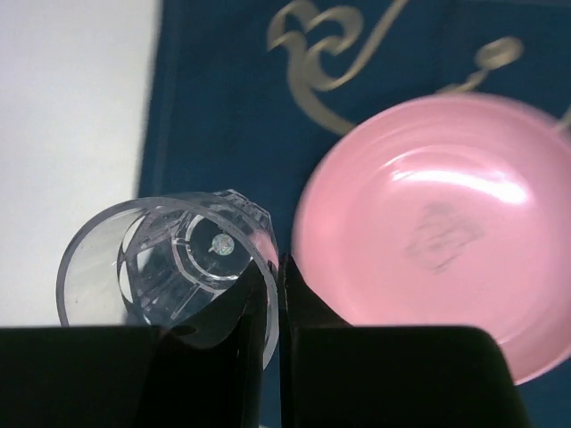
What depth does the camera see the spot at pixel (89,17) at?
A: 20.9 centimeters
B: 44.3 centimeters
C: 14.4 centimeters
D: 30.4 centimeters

D

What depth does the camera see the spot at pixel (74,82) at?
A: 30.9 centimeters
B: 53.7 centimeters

A

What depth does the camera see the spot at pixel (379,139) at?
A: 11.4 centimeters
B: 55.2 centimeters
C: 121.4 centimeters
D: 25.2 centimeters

D

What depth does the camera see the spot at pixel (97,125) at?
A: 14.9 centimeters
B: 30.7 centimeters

B

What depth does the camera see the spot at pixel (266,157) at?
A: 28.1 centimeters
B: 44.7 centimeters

A

